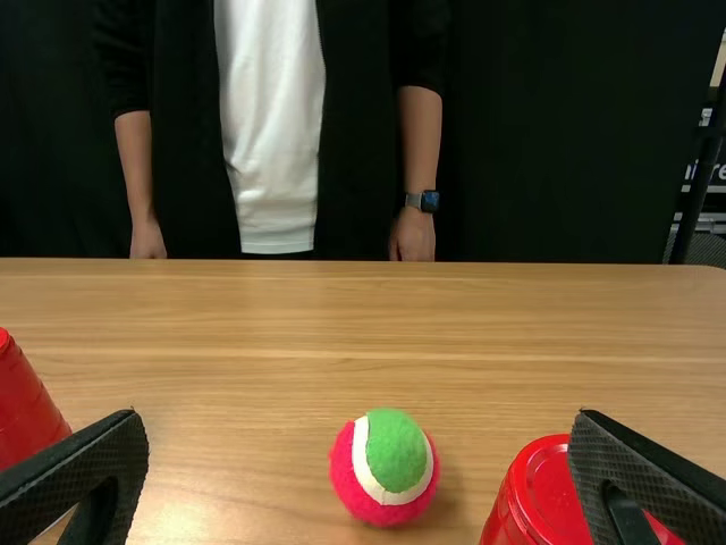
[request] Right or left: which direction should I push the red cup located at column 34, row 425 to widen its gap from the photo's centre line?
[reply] Left.
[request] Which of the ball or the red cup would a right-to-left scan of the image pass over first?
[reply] The ball.
